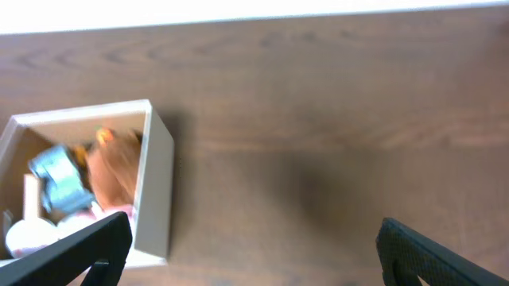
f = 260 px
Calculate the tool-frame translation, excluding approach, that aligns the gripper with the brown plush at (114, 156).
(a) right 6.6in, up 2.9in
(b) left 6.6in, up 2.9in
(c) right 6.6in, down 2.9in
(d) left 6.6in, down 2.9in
d
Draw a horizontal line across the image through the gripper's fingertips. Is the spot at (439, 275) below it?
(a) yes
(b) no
a
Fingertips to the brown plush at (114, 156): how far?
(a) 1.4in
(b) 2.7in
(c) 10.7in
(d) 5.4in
c
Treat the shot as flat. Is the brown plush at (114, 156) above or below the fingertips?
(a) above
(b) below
a
